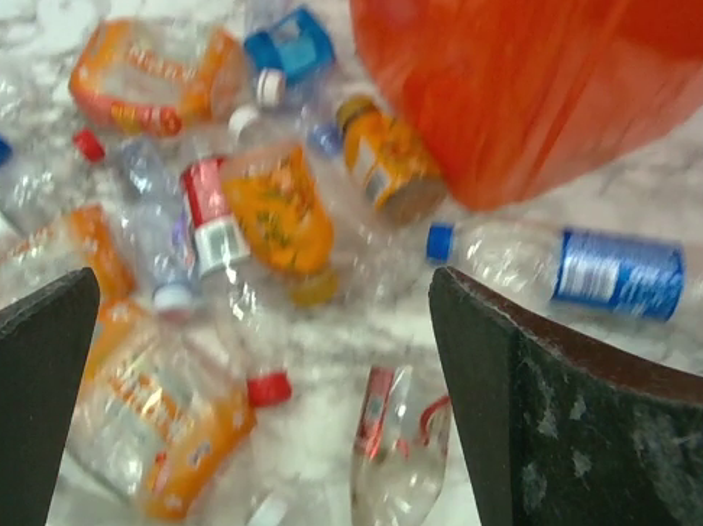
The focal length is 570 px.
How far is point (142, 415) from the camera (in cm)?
38.4
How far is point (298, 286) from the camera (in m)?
0.418
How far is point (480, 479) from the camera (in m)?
0.113
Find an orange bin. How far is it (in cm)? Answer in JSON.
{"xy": [540, 3], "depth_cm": 25.3}
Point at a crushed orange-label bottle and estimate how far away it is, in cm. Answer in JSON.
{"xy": [156, 414], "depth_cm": 38.3}
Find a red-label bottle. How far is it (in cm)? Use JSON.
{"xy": [402, 438], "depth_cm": 36.8}
